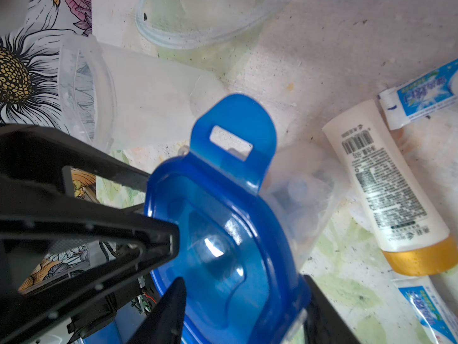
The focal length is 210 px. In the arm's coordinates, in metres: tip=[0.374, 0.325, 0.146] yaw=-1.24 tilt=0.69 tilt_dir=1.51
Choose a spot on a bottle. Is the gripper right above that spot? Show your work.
Bottle: at (417, 245)
Spot straight below the gripper: (242, 284)
Offset right in the image ≈ 0.066 m
Offset up in the image ≈ -0.012 m, ignoring height (the point only appears above the landing spot because of the viewpoint)
Image right, in the arm's axes = (cos(yaw), sin(yaw)) = (cos(-1.24), sin(-1.24)) = (0.325, -0.946)
Image up, in the arm's axes = (-sin(yaw), cos(yaw)) = (0.946, 0.325)
Move = offset right × image right + offset up × image up = 0.066 × (0.325, -0.946) + (-0.012) × (0.946, 0.325) = (0.010, -0.066) m
New position = tip + move = (0.374, 0.325) + (0.010, -0.066) = (0.384, 0.259) m
Distance to move = √(0.010² + (-0.066)²) = 0.067 m
Lined up (within 0.02 m)? 0.067 ≥ 0.02, so no
